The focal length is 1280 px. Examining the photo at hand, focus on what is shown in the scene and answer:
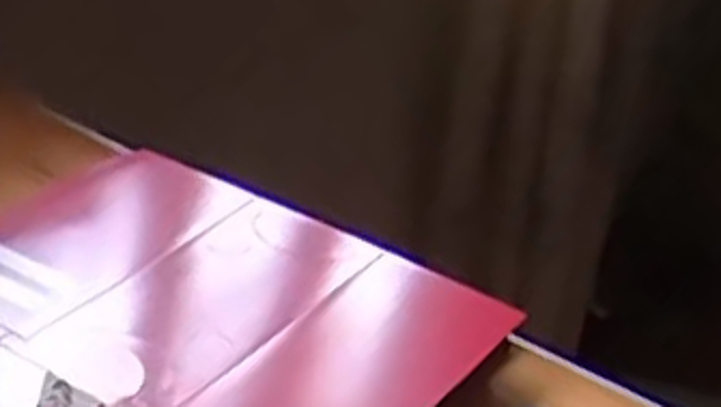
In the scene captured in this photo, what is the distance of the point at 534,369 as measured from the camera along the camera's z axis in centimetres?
66.0

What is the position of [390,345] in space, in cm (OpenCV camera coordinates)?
(1.7, 7.7, 69.4)

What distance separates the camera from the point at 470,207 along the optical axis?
1851mm

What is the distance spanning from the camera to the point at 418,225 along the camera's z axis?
188.2cm

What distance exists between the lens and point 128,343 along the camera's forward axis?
0.624m

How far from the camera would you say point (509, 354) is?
2.202 ft

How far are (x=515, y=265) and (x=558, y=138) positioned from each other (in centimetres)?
26.7

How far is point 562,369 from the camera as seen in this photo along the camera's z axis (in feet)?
2.142

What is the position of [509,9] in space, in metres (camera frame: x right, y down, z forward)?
(0.187, -0.242, 1.609)

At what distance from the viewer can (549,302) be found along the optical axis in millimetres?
2013

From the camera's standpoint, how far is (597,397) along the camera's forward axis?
64.2 cm

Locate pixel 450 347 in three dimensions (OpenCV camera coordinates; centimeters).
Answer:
(4.9, 7.7, 68.2)

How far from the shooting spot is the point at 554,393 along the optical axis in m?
0.645
